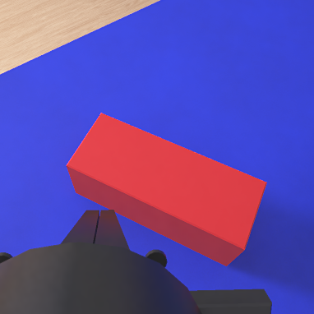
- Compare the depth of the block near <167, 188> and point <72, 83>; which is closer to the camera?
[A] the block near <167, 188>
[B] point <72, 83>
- A
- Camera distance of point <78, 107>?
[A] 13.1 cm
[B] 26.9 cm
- B
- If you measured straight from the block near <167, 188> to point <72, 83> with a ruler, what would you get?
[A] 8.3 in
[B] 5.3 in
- B
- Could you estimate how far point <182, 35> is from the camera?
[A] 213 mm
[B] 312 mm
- B
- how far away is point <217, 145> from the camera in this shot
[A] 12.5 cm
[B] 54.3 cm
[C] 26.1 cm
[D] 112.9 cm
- C
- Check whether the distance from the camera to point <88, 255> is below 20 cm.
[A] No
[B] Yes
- B
